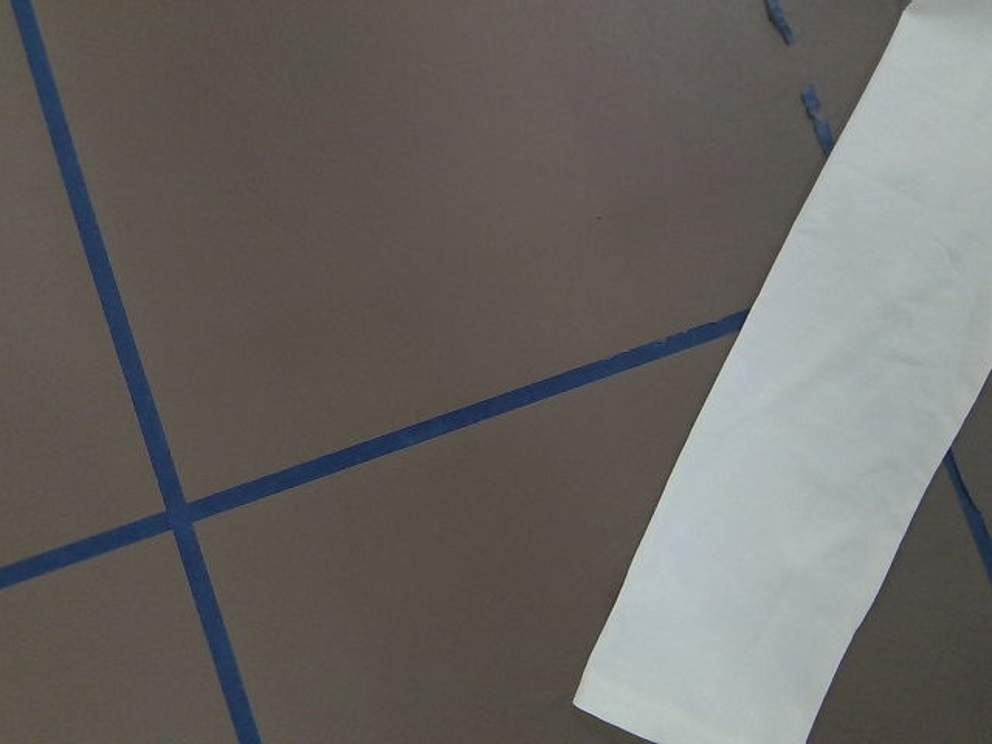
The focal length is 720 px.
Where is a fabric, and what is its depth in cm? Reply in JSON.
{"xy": [856, 371], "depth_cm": 39.4}
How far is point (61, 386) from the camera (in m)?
0.353
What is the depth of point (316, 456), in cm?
36.2
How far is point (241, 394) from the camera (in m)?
0.361
